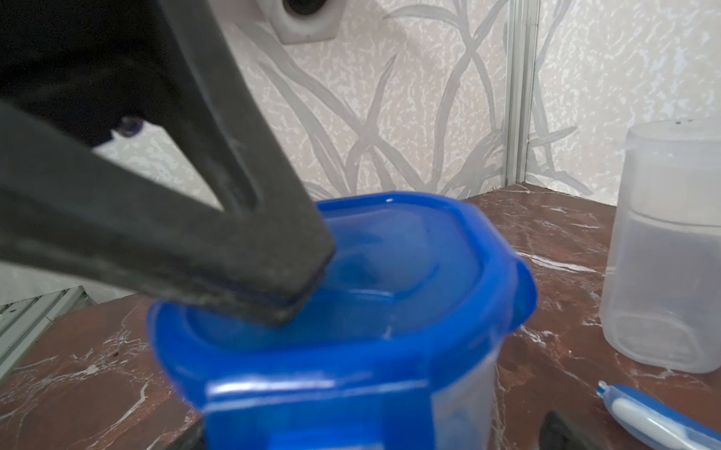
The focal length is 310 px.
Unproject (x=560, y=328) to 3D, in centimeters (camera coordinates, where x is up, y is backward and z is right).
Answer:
(-7.9, -23.9, 16.2)

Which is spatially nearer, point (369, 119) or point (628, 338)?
point (628, 338)

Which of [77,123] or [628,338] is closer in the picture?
[77,123]

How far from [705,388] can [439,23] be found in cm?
51.8

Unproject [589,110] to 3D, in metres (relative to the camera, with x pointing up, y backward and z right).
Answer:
(0.163, -0.471, 0.353)

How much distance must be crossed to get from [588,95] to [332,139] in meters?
0.397

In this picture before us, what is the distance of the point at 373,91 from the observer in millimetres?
503

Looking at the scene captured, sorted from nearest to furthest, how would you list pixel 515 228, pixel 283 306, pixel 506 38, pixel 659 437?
pixel 283 306 → pixel 659 437 → pixel 515 228 → pixel 506 38

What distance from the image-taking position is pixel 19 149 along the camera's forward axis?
0.042 meters

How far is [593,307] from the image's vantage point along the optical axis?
0.835ft

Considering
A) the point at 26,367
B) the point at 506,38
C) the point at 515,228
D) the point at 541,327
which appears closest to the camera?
the point at 541,327

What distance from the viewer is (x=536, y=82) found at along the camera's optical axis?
543 millimetres

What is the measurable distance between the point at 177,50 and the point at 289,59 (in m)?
0.439

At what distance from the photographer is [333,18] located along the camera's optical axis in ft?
0.420

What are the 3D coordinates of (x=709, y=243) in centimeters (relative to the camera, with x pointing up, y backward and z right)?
(-1.0, -15.6, 18.7)

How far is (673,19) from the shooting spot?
14.19 inches

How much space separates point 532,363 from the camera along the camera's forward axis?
0.698 ft

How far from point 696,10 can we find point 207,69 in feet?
1.739

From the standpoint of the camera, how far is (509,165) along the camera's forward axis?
0.607 m

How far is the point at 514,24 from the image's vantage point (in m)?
0.532

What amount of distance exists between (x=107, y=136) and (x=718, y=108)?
21.35 inches

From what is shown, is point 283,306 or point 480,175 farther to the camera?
point 480,175

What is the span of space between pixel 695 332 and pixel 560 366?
7.8 centimetres
